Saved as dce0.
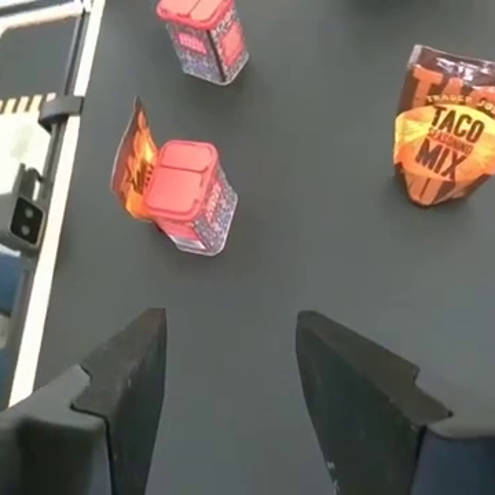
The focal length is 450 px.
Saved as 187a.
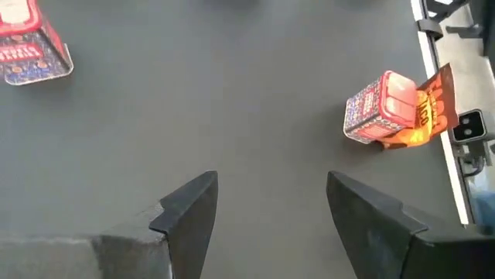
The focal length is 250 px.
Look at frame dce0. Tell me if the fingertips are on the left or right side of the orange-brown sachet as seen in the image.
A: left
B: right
A

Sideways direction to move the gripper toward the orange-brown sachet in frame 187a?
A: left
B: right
B

